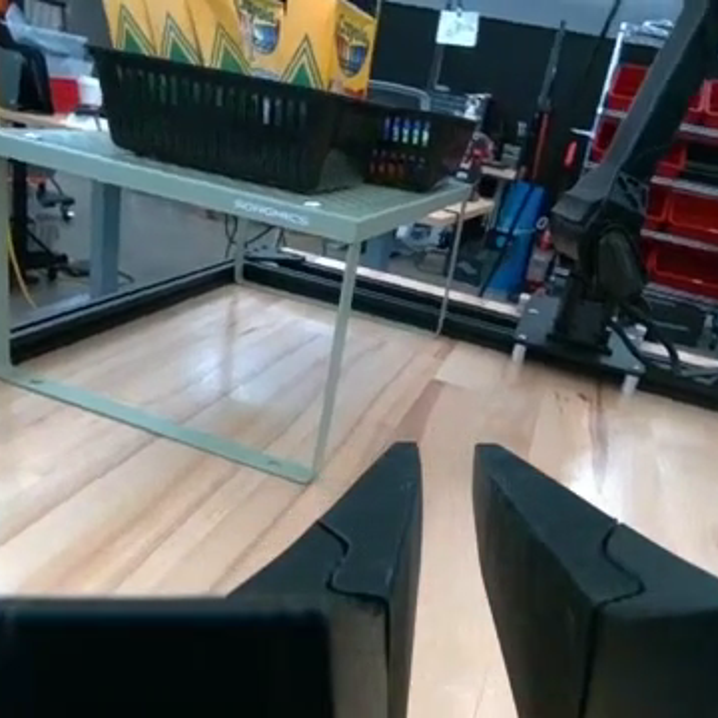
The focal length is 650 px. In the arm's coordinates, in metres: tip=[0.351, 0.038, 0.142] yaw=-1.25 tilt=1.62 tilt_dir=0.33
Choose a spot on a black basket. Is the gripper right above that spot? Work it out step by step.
Black basket: pixel (286, 136)
Where the gripper would land: below the picture
Error right in the picture ~ -0.077 m
Error up in the picture ~ 0.263 m
Picture right, in the arm's axes = (cos(yaw), sin(yaw)) = (cos(-1.25), sin(-1.25)) = (0.315, -0.949)
Picture up, in the arm's axes = (-sin(yaw), cos(yaw)) = (0.949, 0.315)
Move = error right * picture right + error up * picture up = -0.077 * (0.315, -0.949) + 0.263 * (0.949, 0.315) = (0.225, 0.156) m
Target = tip + move = (0.351, 0.038) + (0.225, 0.156) = (0.576, 0.194) m
Length of the move = sqrt(0.225**2 + 0.156**2) = 0.274 m
Lined up (within 0.02 m)? 0.274 >= 0.02, so no
